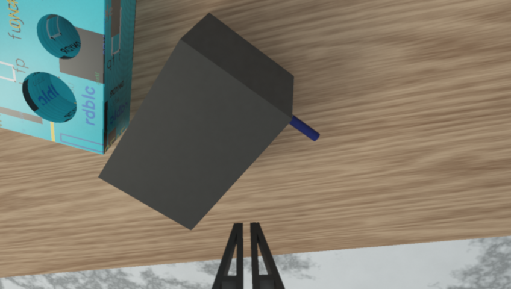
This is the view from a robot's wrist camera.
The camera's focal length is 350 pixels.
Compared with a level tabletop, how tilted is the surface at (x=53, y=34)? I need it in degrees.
90°
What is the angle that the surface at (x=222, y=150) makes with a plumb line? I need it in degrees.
90°
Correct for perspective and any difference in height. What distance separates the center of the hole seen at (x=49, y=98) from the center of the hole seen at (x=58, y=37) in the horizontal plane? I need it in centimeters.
3.8 centimetres
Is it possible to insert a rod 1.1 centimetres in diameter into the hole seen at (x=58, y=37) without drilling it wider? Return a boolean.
true
